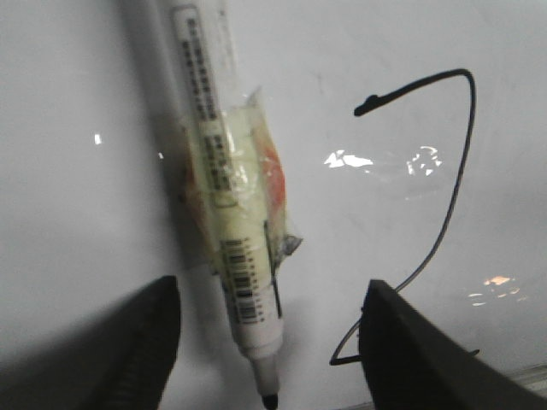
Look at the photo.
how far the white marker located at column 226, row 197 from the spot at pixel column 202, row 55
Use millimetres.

33

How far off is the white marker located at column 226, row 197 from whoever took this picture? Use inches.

3.9

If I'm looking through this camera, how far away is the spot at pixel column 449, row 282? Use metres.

0.169

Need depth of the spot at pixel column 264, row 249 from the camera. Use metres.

0.107

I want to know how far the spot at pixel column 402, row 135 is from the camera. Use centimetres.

14.3

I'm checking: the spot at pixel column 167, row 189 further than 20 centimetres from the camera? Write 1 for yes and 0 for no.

0

